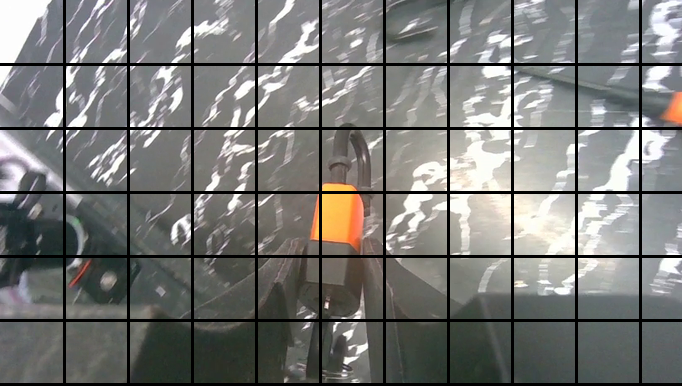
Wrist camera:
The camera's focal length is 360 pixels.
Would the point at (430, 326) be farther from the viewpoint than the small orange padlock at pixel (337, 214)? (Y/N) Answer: N
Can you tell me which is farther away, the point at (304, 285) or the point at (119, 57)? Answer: the point at (119, 57)
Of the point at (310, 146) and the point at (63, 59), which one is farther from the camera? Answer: the point at (63, 59)
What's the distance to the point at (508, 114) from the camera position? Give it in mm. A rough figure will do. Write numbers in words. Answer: three hundred twenty-two millimetres
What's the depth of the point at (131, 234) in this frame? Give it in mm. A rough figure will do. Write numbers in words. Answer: four hundred twenty-one millimetres
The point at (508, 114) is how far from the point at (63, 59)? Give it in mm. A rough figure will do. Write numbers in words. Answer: five hundred fifty-three millimetres
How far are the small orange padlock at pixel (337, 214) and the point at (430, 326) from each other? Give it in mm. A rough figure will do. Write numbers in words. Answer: ninety-three millimetres
